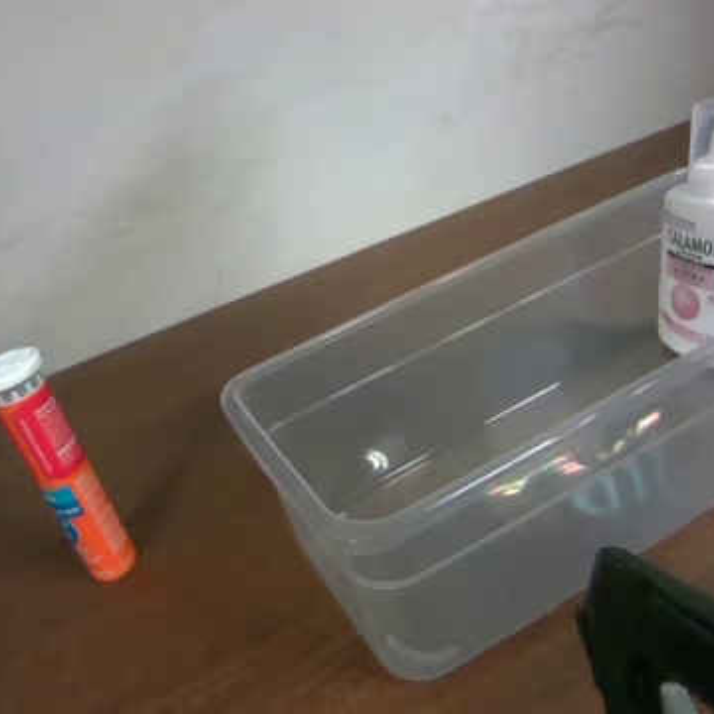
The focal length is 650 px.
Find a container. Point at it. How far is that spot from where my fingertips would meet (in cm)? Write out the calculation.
Where the fingertips would meet: pixel (272, 586), depth ≈ 9.5 cm
Container: pixel (486, 435), depth ≈ 36.9 cm
Ahead = object depth - fingertip depth = 36.9 - 9.5 = 27.4 cm
Right of the fingertips ≈ 12.0 cm
Down from the fingertips ≈ 1.0 cm
Straight-line distance = sqrt(ahead^2 + right^2 + down^2) = sqrt(27.4^2 + 12.0^2 + 1.0^2) = 29.9 cm
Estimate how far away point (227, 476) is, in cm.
40.5
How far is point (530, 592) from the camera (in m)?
0.25
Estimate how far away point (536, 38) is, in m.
0.64
